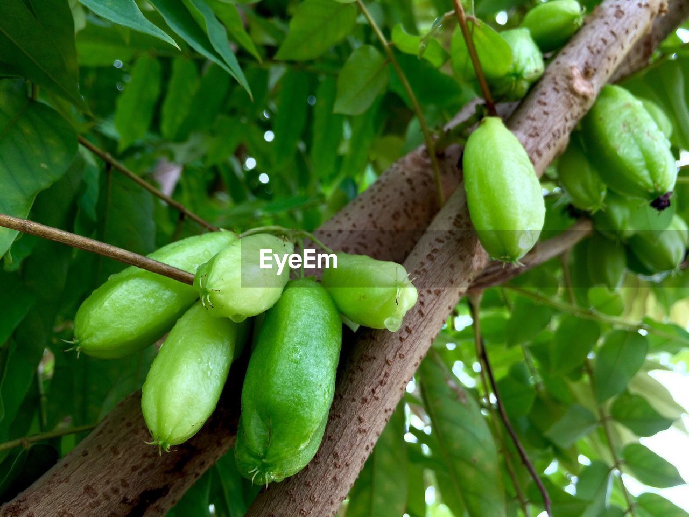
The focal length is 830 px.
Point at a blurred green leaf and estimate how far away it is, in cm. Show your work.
Position in the image: (138, 101)
Edges: (120, 152), (152, 57)
Span in pixels = √((152 − 120)² + (152 − 57)²) = 100 px
Real span ≈ 5.7 cm
Depth = focal length × real span ÷ span in pixels = 830 × 5.7 ÷ 100 = 47.3 cm
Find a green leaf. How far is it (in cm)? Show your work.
Position in the image: (326, 131)
Edges: (324, 179), (327, 77)
Span in pixels = √((327 − 324)² + (179 − 77)²) = 102 px
Real span ≈ 6.1 cm
Depth = focal length × real span ÷ span in pixels = 830 × 6.1 ÷ 102 = 49.6 cm
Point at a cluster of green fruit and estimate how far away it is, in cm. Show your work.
Position in the image: (226, 330)
Edges: (74, 341), (400, 325)
Span in pixels = √((400 − 74)² + (341 − 325)²) = 326 px
Real span ≈ 10.6 cm
Depth = focal length × real span ÷ span in pixels = 830 × 10.6 ÷ 326 = 27.0 cm
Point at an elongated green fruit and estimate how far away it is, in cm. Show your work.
Position in the image: (288, 384)
Edges: (264, 484), (314, 280)
Span in pixels = √((314 − 264)² + (484 − 280)²) = 210 px
Real span ≈ 6.6 cm
Depth = focal length × real span ÷ span in pixels = 830 × 6.6 ÷ 210 = 26.1 cm
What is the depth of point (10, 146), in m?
0.31
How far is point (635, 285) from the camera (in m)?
0.51
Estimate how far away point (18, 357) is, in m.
0.34
